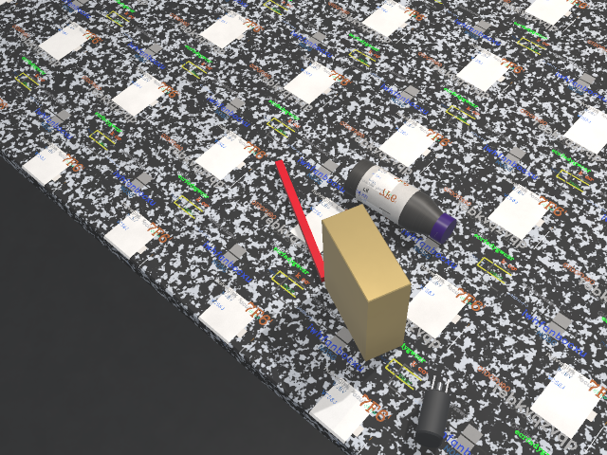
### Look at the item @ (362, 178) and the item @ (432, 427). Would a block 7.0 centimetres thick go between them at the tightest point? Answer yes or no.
yes

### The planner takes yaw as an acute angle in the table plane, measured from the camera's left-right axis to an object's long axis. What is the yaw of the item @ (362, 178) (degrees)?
40

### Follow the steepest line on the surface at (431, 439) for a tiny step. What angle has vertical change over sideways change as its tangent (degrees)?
89

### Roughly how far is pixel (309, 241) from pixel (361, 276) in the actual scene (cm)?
16.4

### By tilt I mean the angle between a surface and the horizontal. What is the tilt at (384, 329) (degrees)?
90

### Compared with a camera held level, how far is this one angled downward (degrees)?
56

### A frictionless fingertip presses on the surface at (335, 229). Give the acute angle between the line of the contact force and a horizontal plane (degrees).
89

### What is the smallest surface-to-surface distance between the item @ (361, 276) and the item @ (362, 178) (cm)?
6.2

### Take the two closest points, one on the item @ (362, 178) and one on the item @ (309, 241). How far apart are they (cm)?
5.0

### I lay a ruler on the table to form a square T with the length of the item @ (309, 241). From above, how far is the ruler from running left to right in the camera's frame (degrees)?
14

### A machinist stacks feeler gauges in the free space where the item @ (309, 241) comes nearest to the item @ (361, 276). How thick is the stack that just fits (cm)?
0.5

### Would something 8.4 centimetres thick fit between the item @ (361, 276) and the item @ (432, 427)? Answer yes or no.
no

